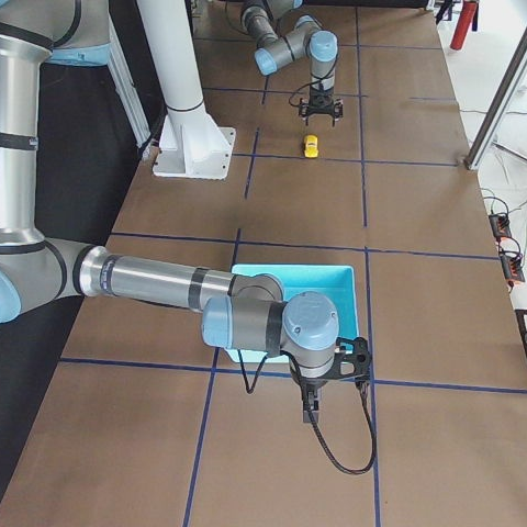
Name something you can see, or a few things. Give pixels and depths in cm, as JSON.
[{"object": "red fire extinguisher", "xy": [461, 30], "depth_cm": 204.4}]
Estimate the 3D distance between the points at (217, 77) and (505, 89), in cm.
114.8
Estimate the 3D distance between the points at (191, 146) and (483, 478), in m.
1.244
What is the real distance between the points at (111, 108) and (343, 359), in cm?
121.7
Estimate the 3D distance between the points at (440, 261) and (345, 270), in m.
0.326
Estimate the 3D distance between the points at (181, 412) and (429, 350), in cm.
64.0
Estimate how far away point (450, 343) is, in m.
1.066
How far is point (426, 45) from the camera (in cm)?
193.6
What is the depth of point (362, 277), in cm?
118.3
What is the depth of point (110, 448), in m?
0.922
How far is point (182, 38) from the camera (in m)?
1.108
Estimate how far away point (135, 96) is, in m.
1.307
